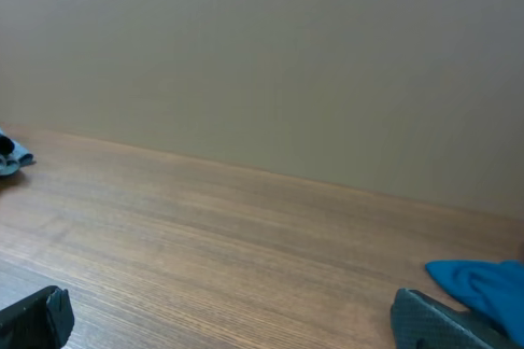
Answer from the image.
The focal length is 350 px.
**Question:** Left or right of the claw is the large blue shirt at pixel [515, 280]?
**Answer:** I'd say right.

**Question:** How far ahead of your fingertips is the large blue shirt at pixel [515, 280], counting only the way the gripper faces, in centimetres?
**Answer:** I'd say 21.8 cm.

